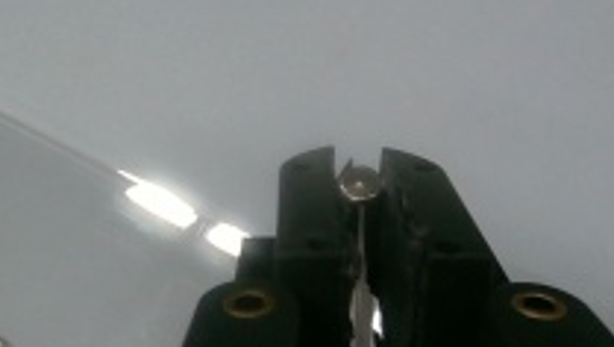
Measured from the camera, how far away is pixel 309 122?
18.5 centimetres

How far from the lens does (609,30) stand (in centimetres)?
19.8

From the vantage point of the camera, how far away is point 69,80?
20.5 centimetres

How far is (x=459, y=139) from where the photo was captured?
0.581 ft

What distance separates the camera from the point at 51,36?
0.220 m

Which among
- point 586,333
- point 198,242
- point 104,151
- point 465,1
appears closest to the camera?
point 586,333

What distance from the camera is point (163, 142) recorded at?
185 millimetres

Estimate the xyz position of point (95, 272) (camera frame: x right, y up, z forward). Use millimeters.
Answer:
(-53, -25, 160)

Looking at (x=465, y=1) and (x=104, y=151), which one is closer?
(x=104, y=151)

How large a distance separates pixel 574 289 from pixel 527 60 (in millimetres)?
76

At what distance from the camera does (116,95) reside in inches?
7.81

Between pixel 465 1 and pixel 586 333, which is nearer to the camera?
pixel 586 333

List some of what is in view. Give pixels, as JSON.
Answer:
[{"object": "small silver stud", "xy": [354, 180]}]

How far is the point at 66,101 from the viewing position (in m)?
0.199

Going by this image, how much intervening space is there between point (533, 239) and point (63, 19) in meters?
0.173

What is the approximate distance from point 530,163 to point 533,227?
0.020 metres

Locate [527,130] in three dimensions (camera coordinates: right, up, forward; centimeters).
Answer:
(6.0, 1.2, 17.7)

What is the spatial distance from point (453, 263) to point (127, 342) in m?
0.101
